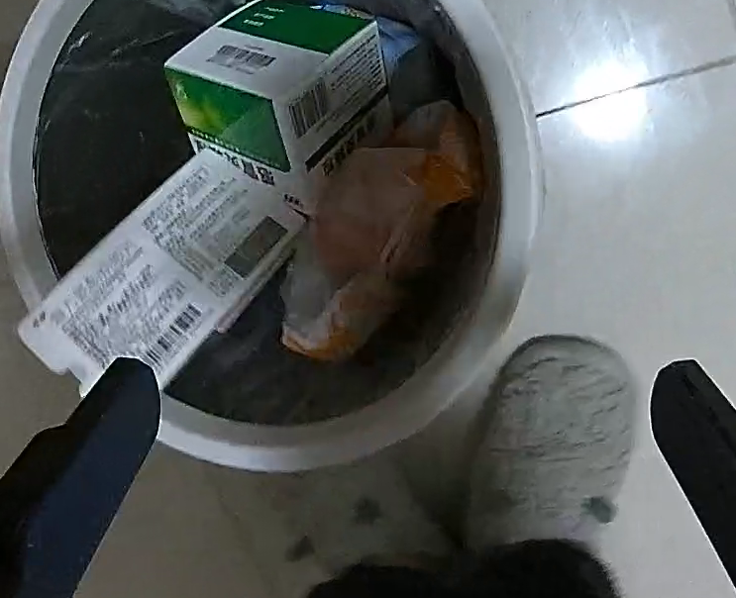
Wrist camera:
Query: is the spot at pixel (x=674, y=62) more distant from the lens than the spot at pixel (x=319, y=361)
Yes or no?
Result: yes
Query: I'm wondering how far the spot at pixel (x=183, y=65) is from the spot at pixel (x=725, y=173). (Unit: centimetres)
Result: 39.0
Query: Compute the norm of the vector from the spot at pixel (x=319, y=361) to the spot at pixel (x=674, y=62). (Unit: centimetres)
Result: 33.4
